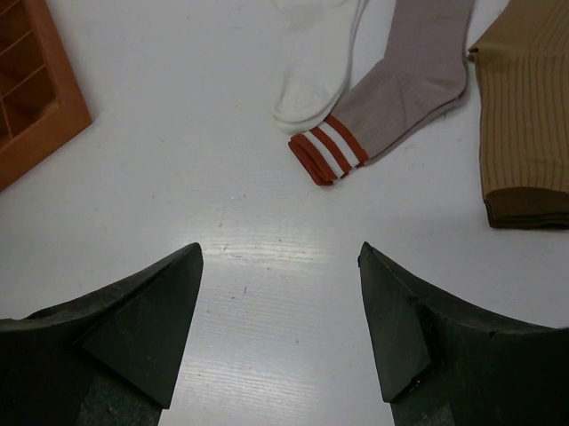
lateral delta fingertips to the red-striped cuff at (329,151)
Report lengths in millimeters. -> I need to move sideways to line up with the red-striped cuff at (329,151), and the move is 43 millimeters to the right.
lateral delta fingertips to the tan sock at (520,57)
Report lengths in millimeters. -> I need to move sideways to line up with the tan sock at (520,57), and the move is 223 millimeters to the right.
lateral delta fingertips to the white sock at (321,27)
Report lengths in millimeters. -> I need to move sideways to line up with the white sock at (321,27), and the move is 38 millimeters to the right.
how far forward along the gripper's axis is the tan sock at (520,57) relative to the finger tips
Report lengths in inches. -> The along-axis distance from the fingertips to the tan sock at (520,57) works out to 9.8 inches.
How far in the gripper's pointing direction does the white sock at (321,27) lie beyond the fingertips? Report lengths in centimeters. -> The axial distance from the jaws to the white sock at (321,27) is 36.0 centimeters.
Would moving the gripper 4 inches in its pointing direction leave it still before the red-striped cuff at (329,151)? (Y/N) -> Y.
